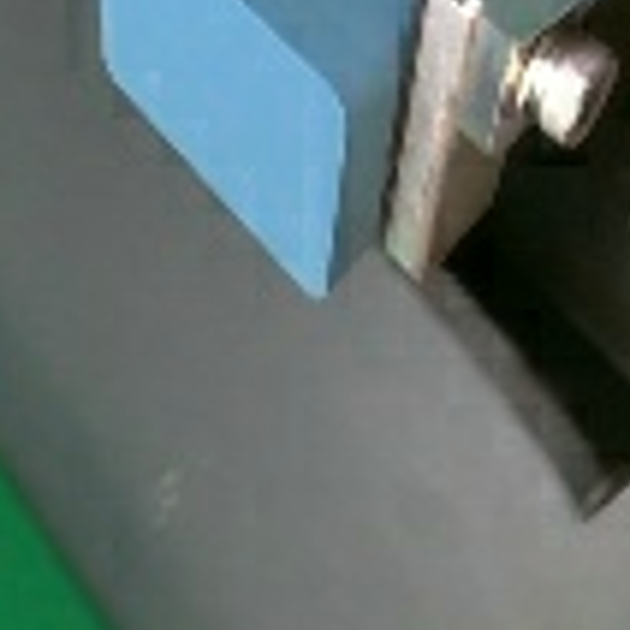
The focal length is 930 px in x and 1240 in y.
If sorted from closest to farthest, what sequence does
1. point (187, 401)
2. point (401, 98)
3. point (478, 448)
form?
1. point (401, 98)
2. point (478, 448)
3. point (187, 401)

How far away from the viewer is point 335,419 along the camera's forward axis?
25.5cm

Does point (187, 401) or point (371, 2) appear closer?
point (371, 2)

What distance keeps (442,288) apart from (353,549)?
0.299 feet

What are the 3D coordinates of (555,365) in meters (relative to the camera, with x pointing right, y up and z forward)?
(0.044, -0.007, 0.178)

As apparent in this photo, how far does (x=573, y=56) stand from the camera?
10.7 centimetres

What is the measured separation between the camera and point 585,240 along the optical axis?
216 mm

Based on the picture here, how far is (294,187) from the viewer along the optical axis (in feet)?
0.409

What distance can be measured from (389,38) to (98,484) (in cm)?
20.6

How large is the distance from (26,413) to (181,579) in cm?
7.4

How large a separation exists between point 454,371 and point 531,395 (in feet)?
0.245

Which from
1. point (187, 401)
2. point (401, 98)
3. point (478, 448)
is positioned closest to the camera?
point (401, 98)

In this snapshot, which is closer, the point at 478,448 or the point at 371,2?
the point at 371,2

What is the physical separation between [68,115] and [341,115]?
0.685 ft

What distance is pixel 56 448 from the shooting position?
0.305 m

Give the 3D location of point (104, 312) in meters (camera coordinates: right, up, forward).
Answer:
(-0.068, 0.001, 0.294)

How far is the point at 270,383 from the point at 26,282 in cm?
10.0

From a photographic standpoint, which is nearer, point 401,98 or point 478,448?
point 401,98

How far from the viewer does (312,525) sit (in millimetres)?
259

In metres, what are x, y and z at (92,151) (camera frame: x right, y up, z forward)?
(-0.072, 0.040, 0.296)

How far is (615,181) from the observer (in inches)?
8.38

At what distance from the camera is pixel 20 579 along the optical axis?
0.286m

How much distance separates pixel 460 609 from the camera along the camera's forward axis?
0.239 metres
